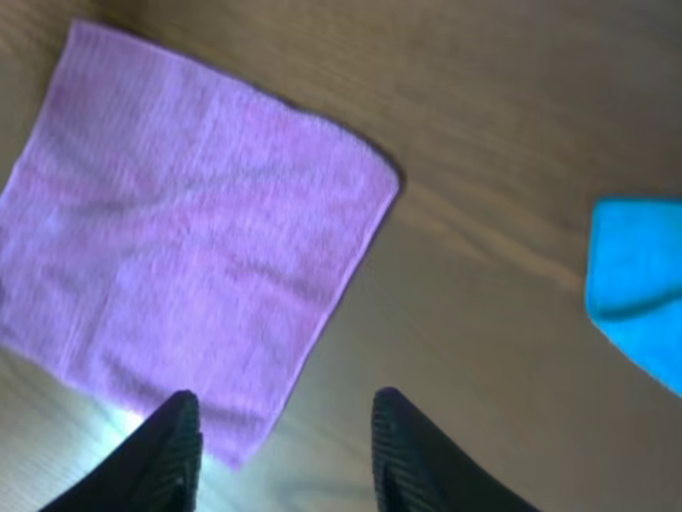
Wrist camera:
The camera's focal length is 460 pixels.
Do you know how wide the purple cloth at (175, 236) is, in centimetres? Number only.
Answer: 30.0
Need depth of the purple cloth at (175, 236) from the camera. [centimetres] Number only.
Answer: 37.2
